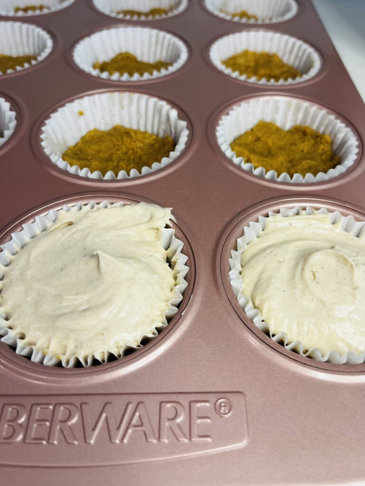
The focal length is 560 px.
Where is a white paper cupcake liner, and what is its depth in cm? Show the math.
Location: (106, 120)
Endpoints: (42, 132), (185, 122)
Size in the image = sqrt((185 - 42)**2 + (132 - 122)**2) = 143 px
Physical size ~ 6.7 cm
Distance = focal length * physical size / size in the image = 560 * 6.7 / 143 = 26.2 cm
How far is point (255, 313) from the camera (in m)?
0.19
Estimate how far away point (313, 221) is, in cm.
21.4
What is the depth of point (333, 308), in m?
0.19
